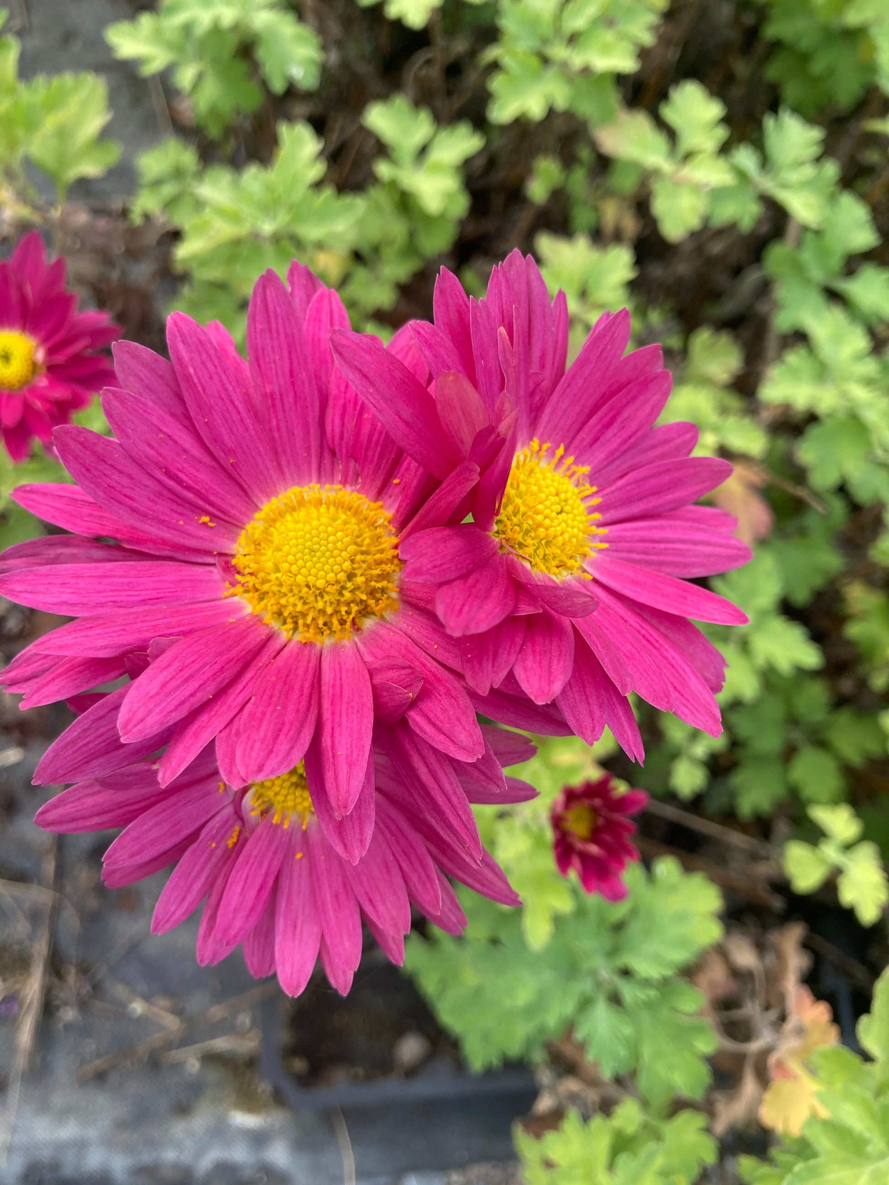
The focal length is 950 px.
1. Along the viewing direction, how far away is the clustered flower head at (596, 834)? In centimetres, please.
Close to 15.4 cm.
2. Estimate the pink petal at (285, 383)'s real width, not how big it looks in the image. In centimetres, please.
About 0.9 cm.
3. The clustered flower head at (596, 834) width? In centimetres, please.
Roughly 1.8 cm.
